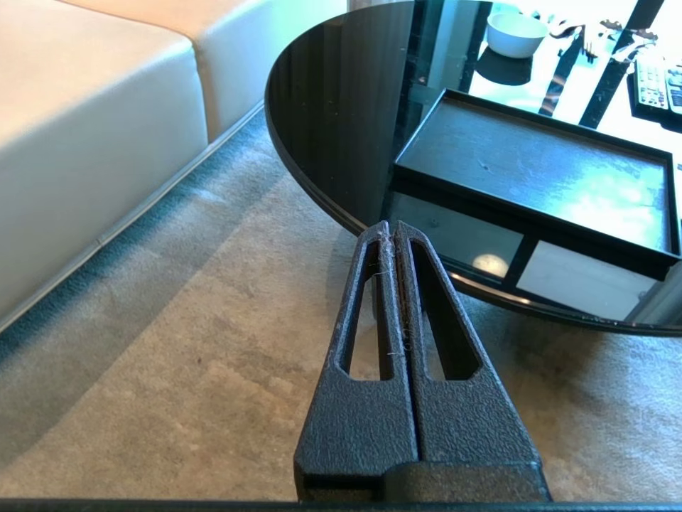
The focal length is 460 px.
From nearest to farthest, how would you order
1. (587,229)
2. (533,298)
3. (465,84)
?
(533,298)
(587,229)
(465,84)

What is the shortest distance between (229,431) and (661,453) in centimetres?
78.3

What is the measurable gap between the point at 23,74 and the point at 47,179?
195 millimetres

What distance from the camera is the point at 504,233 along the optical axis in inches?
21.54

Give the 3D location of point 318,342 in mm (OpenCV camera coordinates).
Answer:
(-46, 177, 941)

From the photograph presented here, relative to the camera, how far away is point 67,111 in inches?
29.15

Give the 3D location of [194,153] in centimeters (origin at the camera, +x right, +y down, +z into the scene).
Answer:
(-35.0, -24.2, 111.4)

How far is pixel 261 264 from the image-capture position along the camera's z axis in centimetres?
108.2

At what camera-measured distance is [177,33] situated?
0.980 metres

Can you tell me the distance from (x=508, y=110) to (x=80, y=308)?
913mm

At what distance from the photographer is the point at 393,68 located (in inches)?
32.60

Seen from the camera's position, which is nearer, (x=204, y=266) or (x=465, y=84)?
(x=465, y=84)

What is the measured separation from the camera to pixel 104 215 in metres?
0.895

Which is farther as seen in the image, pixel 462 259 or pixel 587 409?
pixel 587 409

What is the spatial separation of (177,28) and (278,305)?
628mm

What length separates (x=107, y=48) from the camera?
87.6 centimetres

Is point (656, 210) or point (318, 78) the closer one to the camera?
point (656, 210)

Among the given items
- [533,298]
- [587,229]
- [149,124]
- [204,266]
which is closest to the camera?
[533,298]

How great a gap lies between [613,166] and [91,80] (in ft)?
2.758

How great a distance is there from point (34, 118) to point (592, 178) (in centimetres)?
81.7

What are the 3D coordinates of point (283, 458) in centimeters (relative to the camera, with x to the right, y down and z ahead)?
(-9.8, 34.3, 77.8)

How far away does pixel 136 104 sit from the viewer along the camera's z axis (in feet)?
2.871

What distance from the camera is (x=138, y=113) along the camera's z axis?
888 millimetres
